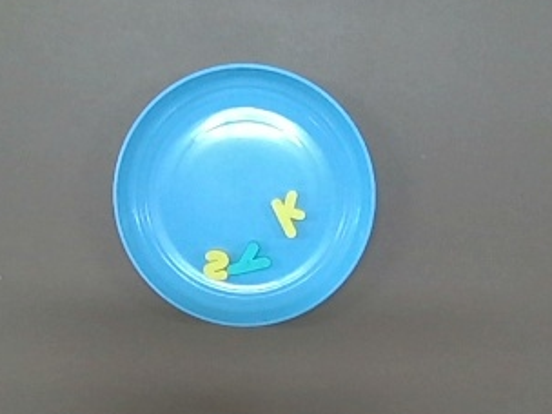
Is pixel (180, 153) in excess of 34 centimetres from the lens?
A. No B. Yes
B.
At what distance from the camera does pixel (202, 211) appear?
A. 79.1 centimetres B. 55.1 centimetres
B.
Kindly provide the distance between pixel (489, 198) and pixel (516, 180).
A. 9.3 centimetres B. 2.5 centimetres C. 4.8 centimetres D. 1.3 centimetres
B.
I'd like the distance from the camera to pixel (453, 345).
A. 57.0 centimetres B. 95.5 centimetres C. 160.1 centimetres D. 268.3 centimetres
A.
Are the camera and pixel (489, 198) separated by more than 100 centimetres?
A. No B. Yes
A.
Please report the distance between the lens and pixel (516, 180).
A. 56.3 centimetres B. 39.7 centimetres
A.
